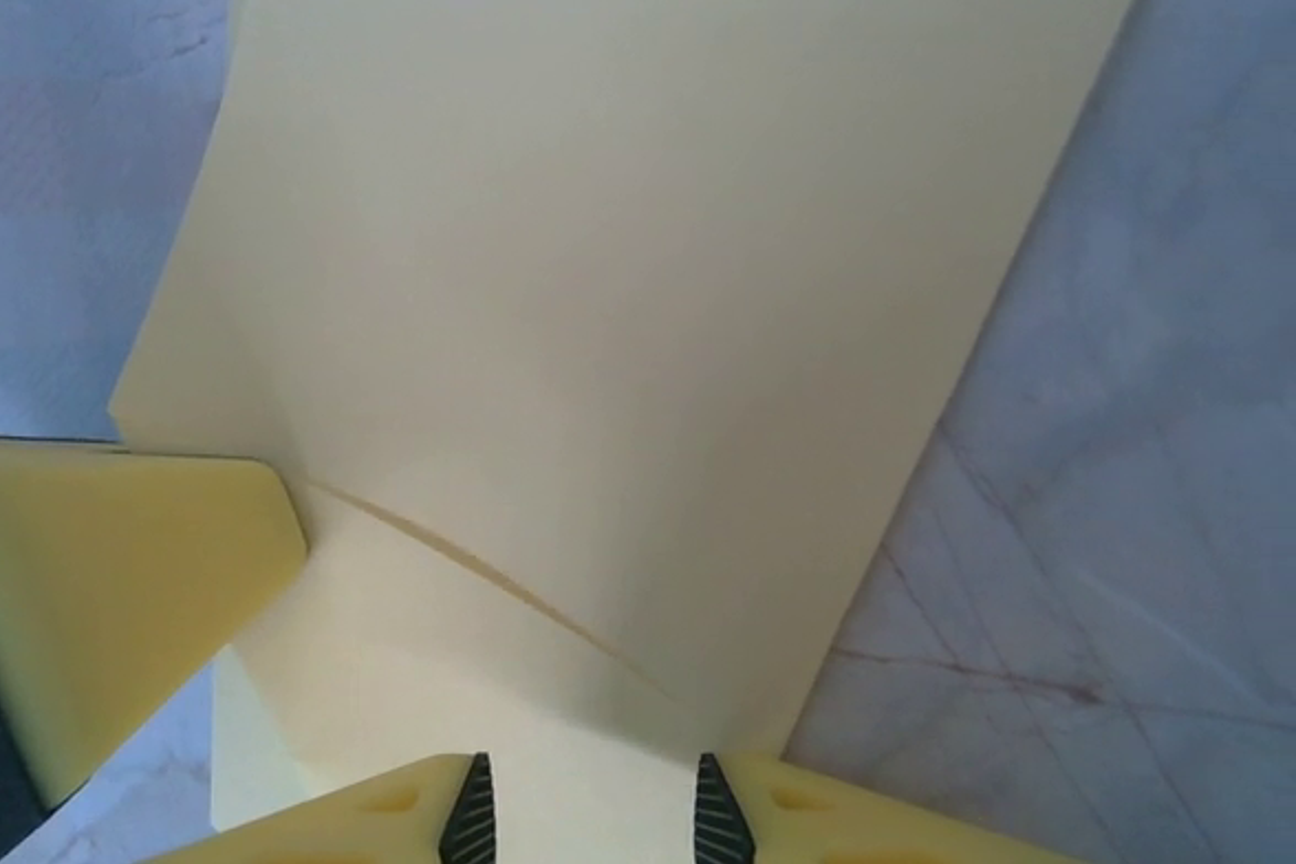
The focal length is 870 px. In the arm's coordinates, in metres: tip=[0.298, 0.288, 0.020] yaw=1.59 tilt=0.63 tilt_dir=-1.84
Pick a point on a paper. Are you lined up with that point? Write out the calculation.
Paper: at (638, 270)
Spot straight below the gripper: (643, 751)
Error right in the picture ≈ 0.000 m
Error up in the picture ≈ 0.055 m
Picture right, in the arm's axes = (cos(yaw), sin(yaw)) = (cos(1.59), sin(1.59)) = (-0.019, 1.000)
Picture up, in the arm's axes = (-sin(yaw), cos(yaw)) = (-1.000, -0.019)
Move = error right × picture right + error up × picture up = 0.000 × (-0.019, 1.000) + 0.055 × (-1.000, -0.019) = (-0.055, -0.001) m
New position = tip + move = (0.298, 0.288) + (-0.055, -0.001) = (0.243, 0.287) m
Length of the move = √((-0.055)² + (-0.001)²) = 0.055 m
Lined up (within 0.02 m)? 0.055 ≥ 0.02, so no
